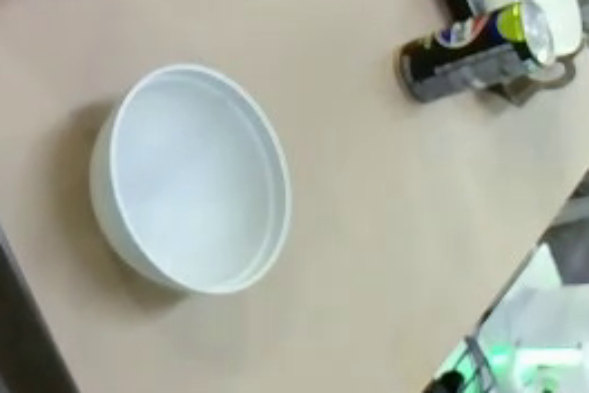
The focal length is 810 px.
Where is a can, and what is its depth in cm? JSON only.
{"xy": [494, 50], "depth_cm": 54.9}
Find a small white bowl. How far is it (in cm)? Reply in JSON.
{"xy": [190, 195], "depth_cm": 43.4}
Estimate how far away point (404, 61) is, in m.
0.613
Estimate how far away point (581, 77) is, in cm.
86.4
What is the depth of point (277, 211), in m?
0.436
